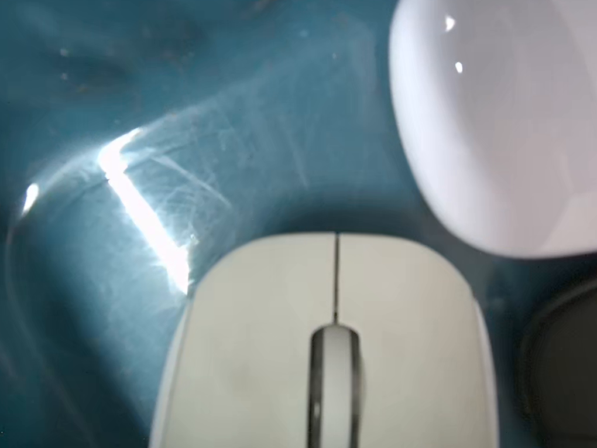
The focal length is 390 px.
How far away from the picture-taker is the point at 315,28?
0.252 ft

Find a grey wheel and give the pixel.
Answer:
[336, 396]

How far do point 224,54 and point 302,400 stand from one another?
6.3 centimetres

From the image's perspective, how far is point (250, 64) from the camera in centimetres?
8.1

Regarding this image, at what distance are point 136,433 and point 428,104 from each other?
11.6 cm

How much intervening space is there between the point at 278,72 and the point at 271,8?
1.1cm

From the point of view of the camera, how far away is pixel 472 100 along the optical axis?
0.070 metres

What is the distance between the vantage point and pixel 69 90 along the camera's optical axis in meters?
0.080

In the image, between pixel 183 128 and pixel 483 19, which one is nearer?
pixel 483 19

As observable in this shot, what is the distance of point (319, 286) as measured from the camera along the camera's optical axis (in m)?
0.079

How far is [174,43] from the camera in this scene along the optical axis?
76 millimetres

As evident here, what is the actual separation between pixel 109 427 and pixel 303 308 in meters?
0.079

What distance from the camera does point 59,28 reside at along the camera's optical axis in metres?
0.071

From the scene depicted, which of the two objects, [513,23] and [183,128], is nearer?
[513,23]

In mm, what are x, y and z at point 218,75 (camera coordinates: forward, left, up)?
(82, 16, 29)

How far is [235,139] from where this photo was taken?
3.46 inches

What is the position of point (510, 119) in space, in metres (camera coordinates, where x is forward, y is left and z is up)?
(0.070, -0.039, 0.018)
